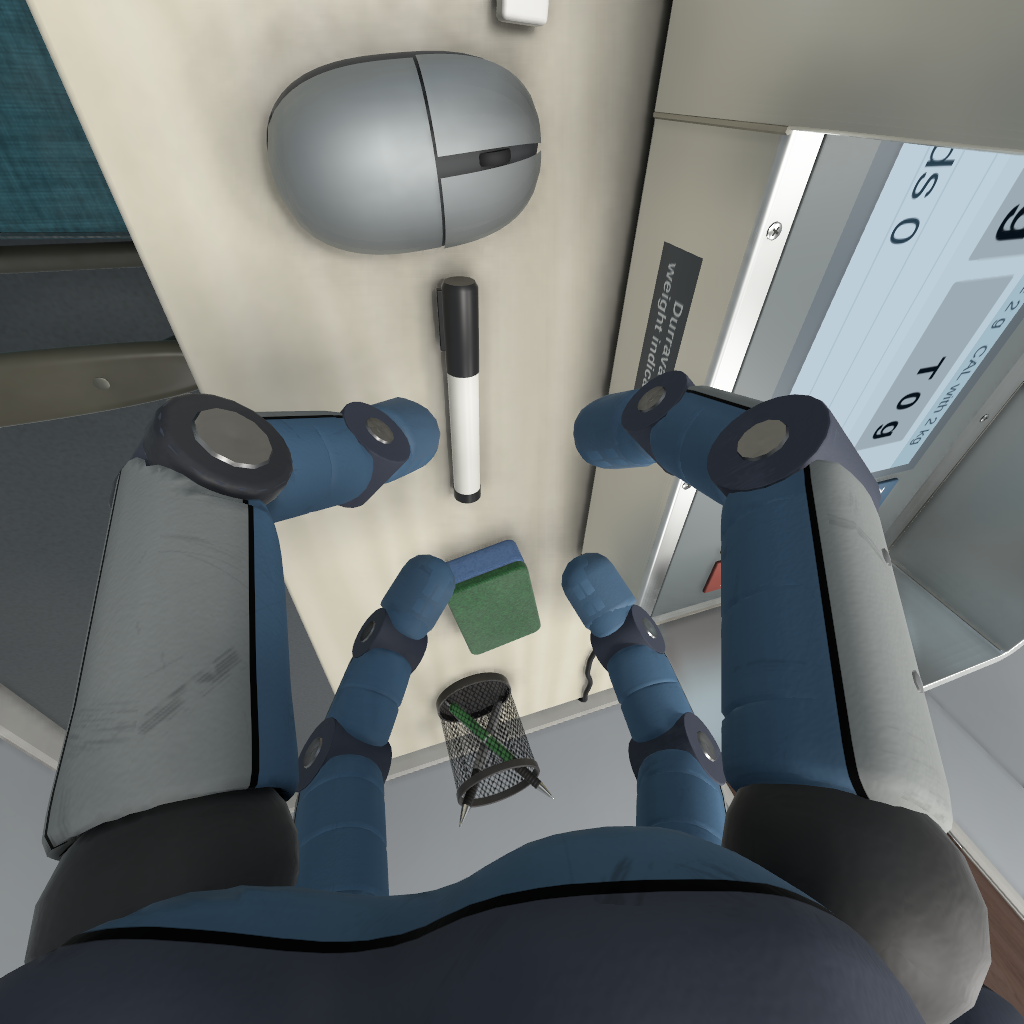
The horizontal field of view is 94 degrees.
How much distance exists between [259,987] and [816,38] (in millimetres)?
226

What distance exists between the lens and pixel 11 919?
1.114 metres

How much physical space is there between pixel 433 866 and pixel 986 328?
2.270 meters

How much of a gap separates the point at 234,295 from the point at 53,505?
109.4 centimetres

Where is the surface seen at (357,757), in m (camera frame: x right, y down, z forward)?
(-0.037, 0.059, 0.115)

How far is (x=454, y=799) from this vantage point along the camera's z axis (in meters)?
2.044

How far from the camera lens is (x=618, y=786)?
210.5cm

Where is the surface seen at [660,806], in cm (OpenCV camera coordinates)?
(3.2, 6.3, 10.2)

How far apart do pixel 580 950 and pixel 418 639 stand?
124 mm

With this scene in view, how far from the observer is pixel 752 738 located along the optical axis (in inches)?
1.82

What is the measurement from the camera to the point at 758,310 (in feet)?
0.642

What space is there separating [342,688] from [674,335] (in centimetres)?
20.7

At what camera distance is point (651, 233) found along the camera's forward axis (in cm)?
22.9

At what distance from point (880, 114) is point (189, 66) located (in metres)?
0.217

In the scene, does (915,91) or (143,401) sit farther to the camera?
(143,401)

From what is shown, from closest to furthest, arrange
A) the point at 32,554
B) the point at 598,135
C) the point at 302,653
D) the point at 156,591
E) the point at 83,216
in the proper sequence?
1. the point at 156,591
2. the point at 598,135
3. the point at 83,216
4. the point at 32,554
5. the point at 302,653

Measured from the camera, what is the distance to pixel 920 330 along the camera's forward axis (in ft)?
0.766

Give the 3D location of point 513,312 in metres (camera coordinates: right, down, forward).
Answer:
(0.001, -0.108, 0.256)

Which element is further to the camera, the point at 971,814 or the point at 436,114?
the point at 971,814

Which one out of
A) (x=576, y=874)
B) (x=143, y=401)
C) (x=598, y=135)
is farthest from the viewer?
(x=143, y=401)

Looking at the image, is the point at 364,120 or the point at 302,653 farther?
the point at 302,653

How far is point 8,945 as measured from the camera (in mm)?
1094

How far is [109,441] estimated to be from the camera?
35.81 inches
